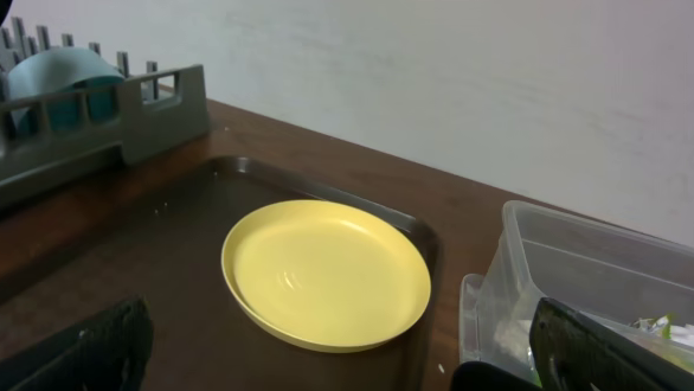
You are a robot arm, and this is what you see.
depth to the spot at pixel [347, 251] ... 0.383 m
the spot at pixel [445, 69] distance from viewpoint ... 0.547 m
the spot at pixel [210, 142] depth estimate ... 0.540 m
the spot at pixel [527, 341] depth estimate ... 0.093 m
